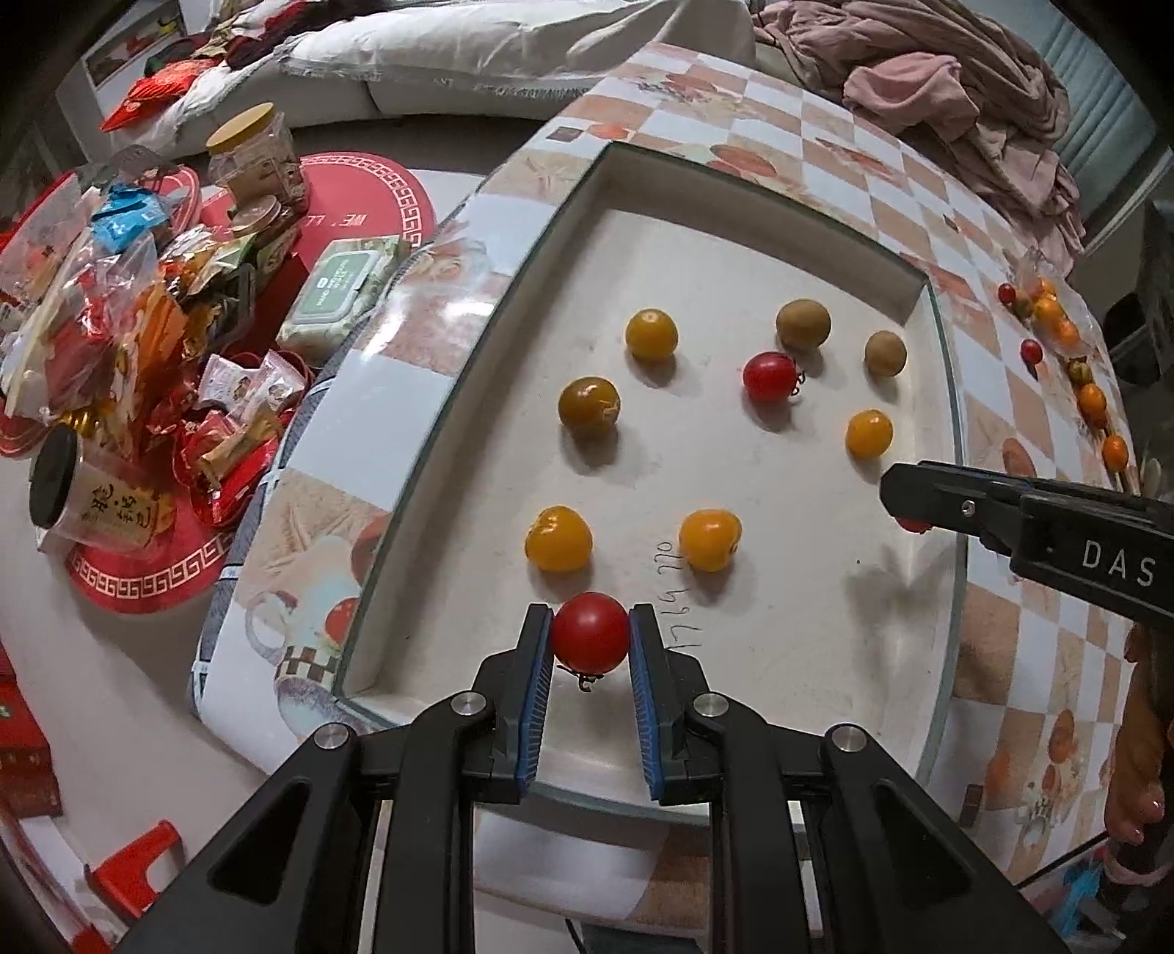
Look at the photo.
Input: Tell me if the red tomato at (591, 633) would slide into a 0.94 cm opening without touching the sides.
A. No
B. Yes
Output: A
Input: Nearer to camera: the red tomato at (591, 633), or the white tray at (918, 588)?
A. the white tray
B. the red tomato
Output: B
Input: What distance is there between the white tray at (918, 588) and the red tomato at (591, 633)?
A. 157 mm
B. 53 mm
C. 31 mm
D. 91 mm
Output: A
